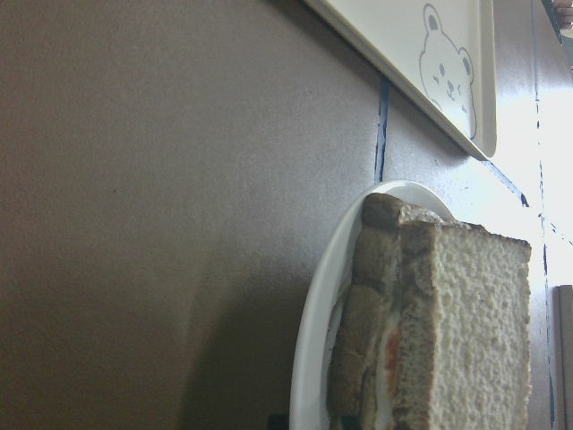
1. Can you tell if the spot at (337, 18) is more than 0.1 m away from the camera? Reply YES or NO.
YES.
2. Depth estimate for the spot at (389, 295), please.
0.155 m.
3. Compute the depth of the spot at (126, 51) in camera coordinates.
0.142 m.
4. How much farther than the spot at (27, 321) is the spot at (380, 399) from the camera?
0.035 m.
5. Work out how far the spot at (311, 141) is from the camera's viewpoint.
0.210 m.
6. How far is the spot at (446, 285) from me, looking through this camera?
0.153 m.
7. Can you measure the spot at (380, 399) to the spot at (311, 141)?
0.122 m.
